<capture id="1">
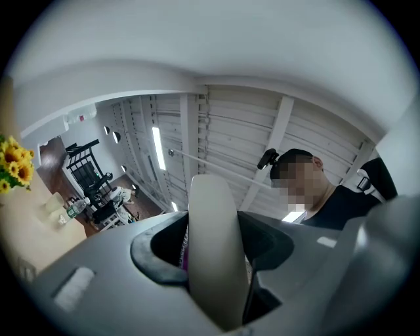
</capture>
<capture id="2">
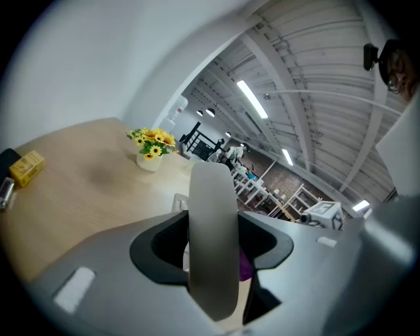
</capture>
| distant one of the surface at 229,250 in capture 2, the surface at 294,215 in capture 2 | the surface at 294,215 in capture 2 |
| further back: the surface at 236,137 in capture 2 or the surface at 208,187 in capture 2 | the surface at 236,137 in capture 2 |
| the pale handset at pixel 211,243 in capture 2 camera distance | 0.09 metres |
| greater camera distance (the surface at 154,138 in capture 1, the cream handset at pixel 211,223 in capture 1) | the surface at 154,138 in capture 1 |
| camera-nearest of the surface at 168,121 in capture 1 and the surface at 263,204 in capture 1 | the surface at 263,204 in capture 1 |
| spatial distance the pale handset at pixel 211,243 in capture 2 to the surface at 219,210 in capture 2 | 0.04 metres |
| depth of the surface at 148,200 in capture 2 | 0.27 metres |
